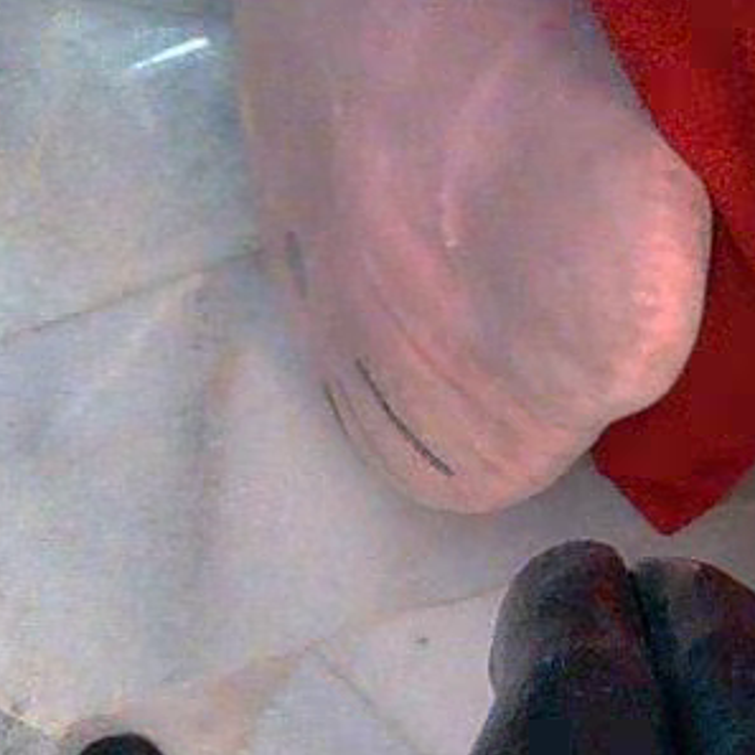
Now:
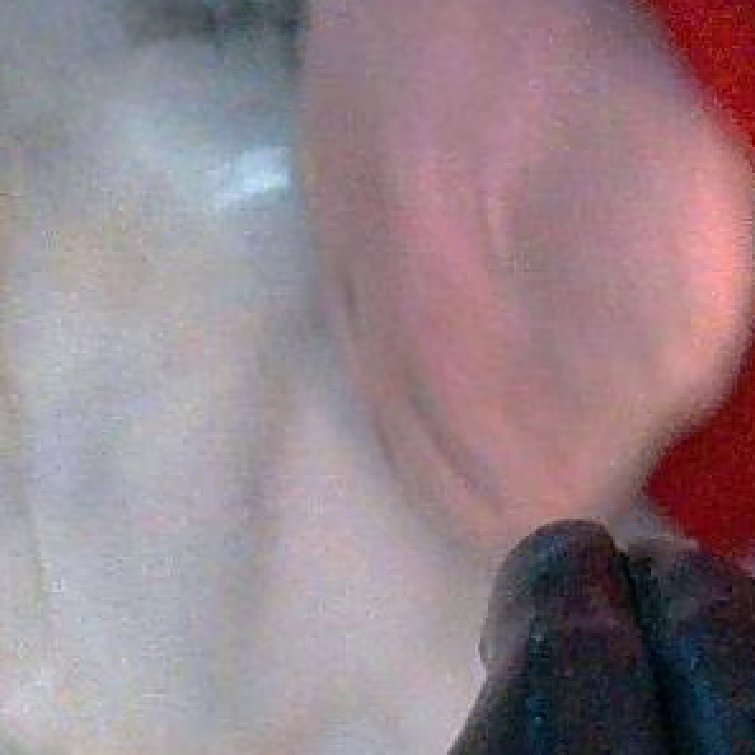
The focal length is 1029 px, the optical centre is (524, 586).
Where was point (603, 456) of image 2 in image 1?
[551, 441]
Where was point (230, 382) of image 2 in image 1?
[167, 322]
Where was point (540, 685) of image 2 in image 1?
on the gripper
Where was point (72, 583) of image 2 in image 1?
[15, 529]
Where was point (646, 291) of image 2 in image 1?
[597, 300]
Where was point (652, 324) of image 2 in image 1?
[601, 331]
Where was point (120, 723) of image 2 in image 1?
[73, 669]
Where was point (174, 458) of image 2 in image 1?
[113, 401]
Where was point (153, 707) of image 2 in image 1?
[106, 654]
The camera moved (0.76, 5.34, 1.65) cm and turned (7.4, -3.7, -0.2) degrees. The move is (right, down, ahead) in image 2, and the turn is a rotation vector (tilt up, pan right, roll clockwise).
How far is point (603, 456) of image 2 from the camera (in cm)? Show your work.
Same point in image 1: (551, 441)
Lens distortion: small
Without the rotation = (551, 441) rotated by (-7.4, 3.7, 0.2) degrees = (617, 575)
Disparity in y = 575 - 456 = 119 px
Pixels from centre = 575 - 586 = -11 px
Depth = (focal length * move down - pixels from centre * move ahead) / disparity = (1029 * 5.34 - (-11) * 1.65) / 119 = (5494.86 - (-18.15)) / 119 = 5513.01 / 119 = 46.3 cm
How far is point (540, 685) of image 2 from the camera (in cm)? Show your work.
Same point in image 1: it moves with the camera, so can't triangulate
Depth ~ 6.6 cm
